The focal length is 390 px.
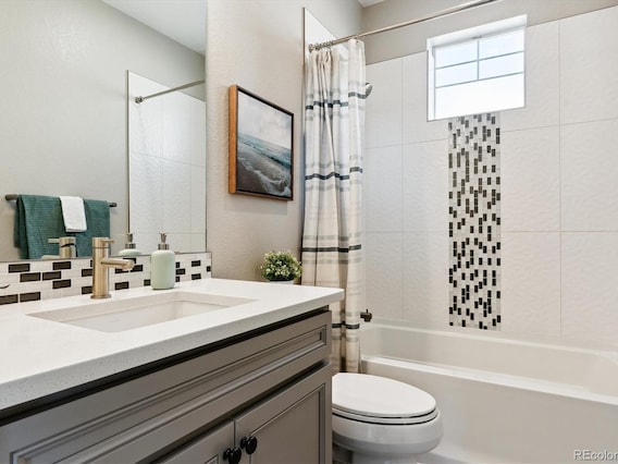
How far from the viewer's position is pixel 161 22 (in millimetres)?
1380

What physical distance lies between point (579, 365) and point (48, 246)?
101 inches

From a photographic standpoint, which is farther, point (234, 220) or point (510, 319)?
point (510, 319)

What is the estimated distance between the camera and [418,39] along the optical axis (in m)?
2.72

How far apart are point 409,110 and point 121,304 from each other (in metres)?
2.33

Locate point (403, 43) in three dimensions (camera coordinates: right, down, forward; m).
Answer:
(0.67, -1.34, 2.78)

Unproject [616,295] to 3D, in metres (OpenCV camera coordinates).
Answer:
(1.69, 0.35, 2.18)

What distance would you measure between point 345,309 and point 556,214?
1397 millimetres

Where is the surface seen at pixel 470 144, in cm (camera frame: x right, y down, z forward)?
(105, -57, 255)

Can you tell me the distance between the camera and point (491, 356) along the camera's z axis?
94.3 inches

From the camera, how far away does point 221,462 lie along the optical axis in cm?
75

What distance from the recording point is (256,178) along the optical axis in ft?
5.78

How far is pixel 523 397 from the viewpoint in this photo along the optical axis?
5.57 feet

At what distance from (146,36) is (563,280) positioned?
2.46 meters

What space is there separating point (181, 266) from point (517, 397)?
5.02ft

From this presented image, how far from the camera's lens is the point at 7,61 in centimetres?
93

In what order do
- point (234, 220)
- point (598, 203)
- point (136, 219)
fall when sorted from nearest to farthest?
1. point (136, 219)
2. point (234, 220)
3. point (598, 203)

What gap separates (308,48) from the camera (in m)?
2.22

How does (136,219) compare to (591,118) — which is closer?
(136,219)

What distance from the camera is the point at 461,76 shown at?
9.00 feet

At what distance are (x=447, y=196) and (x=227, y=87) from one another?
1.64m

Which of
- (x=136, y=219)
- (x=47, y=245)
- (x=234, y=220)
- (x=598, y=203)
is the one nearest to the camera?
(x=47, y=245)
